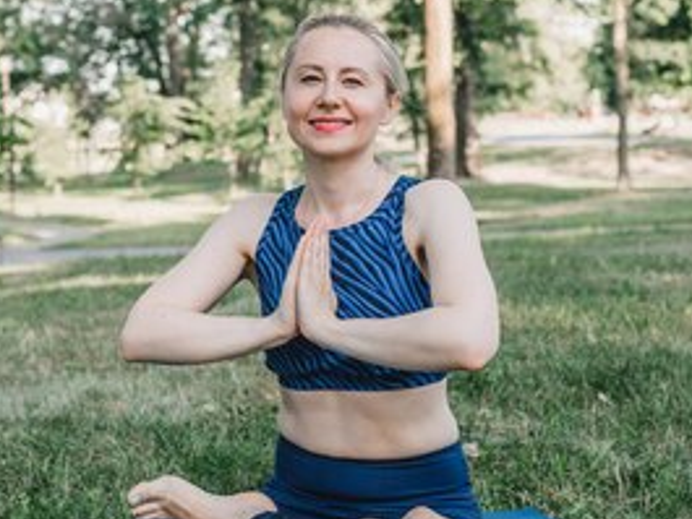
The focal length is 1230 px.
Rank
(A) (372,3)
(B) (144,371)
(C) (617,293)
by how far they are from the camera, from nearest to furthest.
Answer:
(B) (144,371) < (C) (617,293) < (A) (372,3)

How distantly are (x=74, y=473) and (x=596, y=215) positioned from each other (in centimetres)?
1759

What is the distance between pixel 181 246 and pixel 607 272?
34.1 ft

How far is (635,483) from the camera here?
426 cm

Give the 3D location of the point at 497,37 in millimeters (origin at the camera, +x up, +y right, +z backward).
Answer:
(5602, 3819, -30769)

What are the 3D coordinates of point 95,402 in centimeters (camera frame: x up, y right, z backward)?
(-68, -120, -586)

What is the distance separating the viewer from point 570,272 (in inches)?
413

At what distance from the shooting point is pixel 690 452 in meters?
4.55

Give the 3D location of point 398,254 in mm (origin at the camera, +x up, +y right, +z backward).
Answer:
(14, 134, -3149)

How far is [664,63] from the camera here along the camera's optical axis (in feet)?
130

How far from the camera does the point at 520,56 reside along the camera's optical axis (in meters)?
39.4

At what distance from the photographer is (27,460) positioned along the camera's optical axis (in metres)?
4.78

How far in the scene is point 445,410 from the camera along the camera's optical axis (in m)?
3.22

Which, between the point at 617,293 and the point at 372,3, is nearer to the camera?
the point at 617,293

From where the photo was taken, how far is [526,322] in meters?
7.71

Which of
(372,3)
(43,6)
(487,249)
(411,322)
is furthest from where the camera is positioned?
(43,6)

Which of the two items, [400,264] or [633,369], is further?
[633,369]

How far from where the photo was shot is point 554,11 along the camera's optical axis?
41275 millimetres

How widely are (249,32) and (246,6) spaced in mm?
1140

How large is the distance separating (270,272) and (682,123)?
254 ft

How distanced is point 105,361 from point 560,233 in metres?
10.3

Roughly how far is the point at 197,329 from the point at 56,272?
12.4 meters
